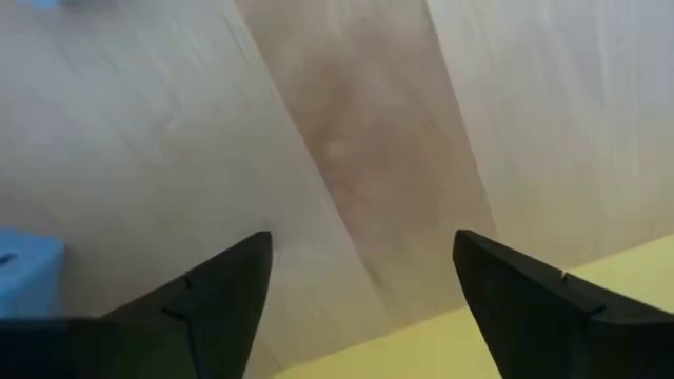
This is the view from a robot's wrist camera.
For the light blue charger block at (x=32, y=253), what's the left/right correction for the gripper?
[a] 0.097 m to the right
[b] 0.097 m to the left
b
